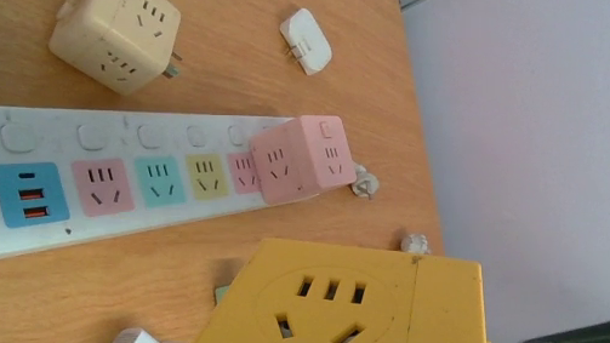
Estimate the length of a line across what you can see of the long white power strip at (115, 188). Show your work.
Real size ≈ 8.1 cm
Edges: (115, 112), (115, 235)
Size in pixels = 235 - 112 = 123 px
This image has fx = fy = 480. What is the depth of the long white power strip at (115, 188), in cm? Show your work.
Distance = focal length × real size / size in pixels = 480 × 8.1 / 123 = 31.6 cm
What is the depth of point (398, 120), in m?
0.716
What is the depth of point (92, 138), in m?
0.287
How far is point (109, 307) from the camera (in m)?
0.307
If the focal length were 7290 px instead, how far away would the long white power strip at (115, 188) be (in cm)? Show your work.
Distance = focal length × real size / size in pixels = 7290 × 8.1 / 123 = 480.1 cm
